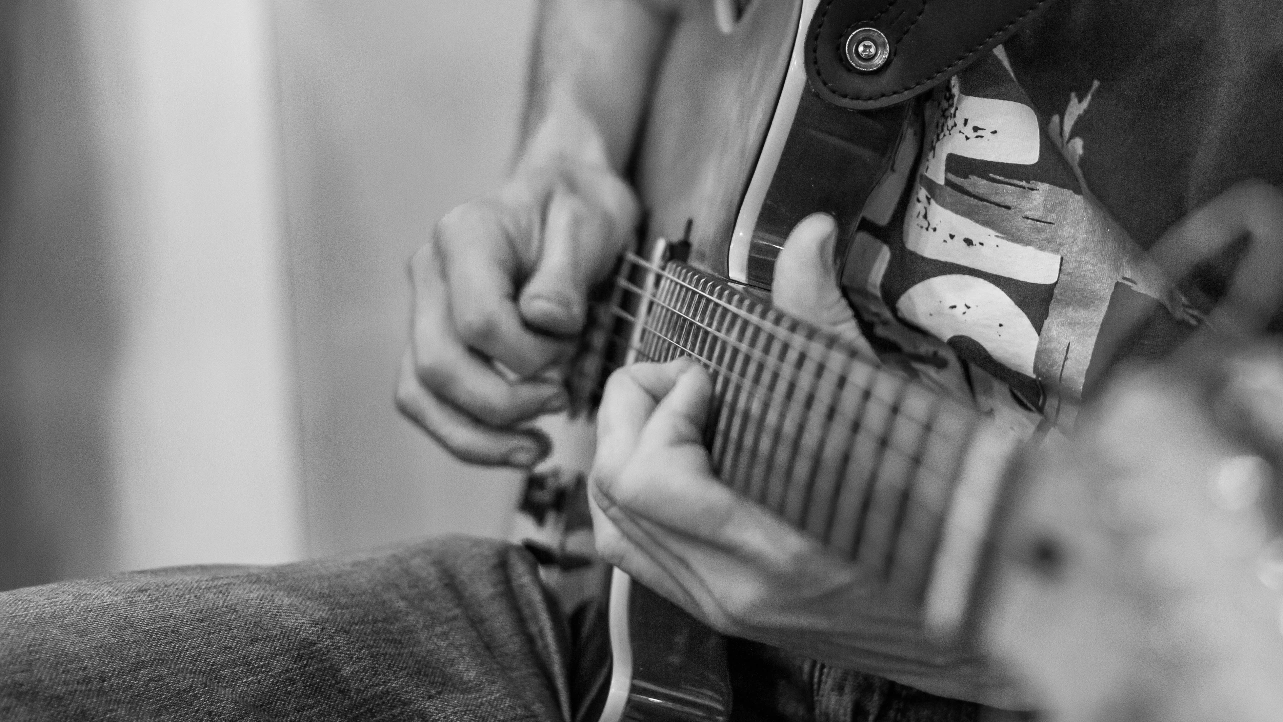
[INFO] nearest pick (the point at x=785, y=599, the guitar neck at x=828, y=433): the guitar neck at x=828, y=433
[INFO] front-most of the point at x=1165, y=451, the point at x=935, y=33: the point at x=1165, y=451
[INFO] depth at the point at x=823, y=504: 0.415 meters
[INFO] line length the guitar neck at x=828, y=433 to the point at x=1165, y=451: 0.128 meters
